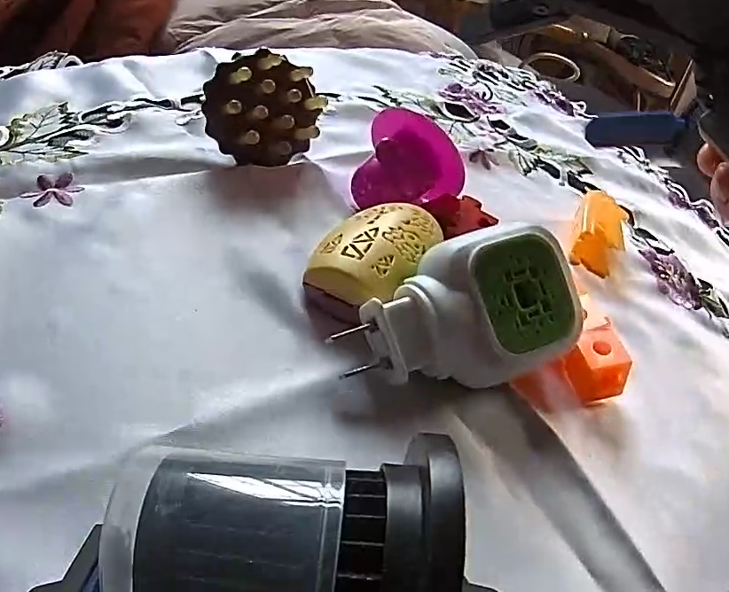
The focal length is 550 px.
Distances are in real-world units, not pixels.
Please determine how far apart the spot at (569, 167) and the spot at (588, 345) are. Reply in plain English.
Looks like 256mm.
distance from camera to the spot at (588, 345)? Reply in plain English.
The spot at (588, 345) sits about 198mm away.
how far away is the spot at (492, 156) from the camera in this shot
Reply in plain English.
It's roughly 367mm from the lens.
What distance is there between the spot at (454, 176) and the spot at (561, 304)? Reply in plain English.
It comes to 109mm.
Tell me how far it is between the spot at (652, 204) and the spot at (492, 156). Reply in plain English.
~160mm
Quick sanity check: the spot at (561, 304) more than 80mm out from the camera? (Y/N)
Y
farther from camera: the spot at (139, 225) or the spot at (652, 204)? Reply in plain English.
Probably the spot at (652, 204).
